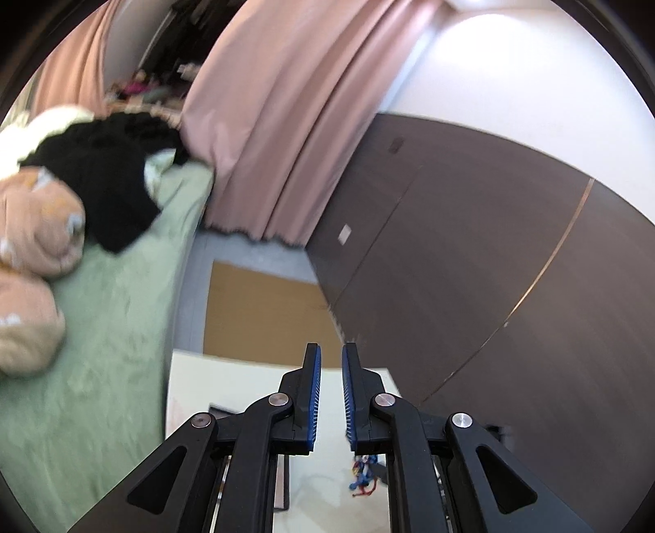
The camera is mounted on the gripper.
The picture puts the surface at (465, 380) at a depth of 672 mm.
Straight-line distance, the surface at (208, 241) to the surface at (274, 433): 1536 mm.
The camera sees the surface at (155, 215) at a depth of 503 mm.
The actual distance between the surface at (465, 380) and the surface at (155, 215) is close to 999 mm.
Between the surface at (364, 468) and the surface at (302, 397), the one that lies farther from the camera is the surface at (364, 468).
The surface at (393, 301) sits 1031 mm from the camera.
